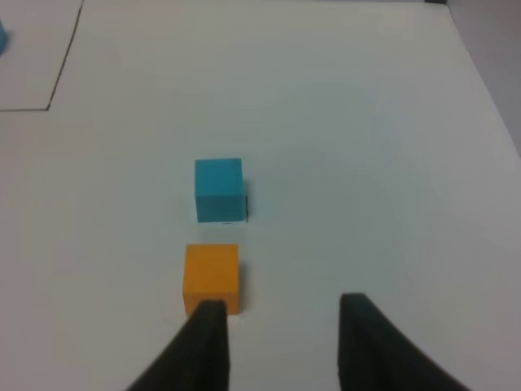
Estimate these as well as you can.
how far ahead along the gripper direction is the orange block seen at x=210, y=264
Measure in cm.
around 21.6 centimetres
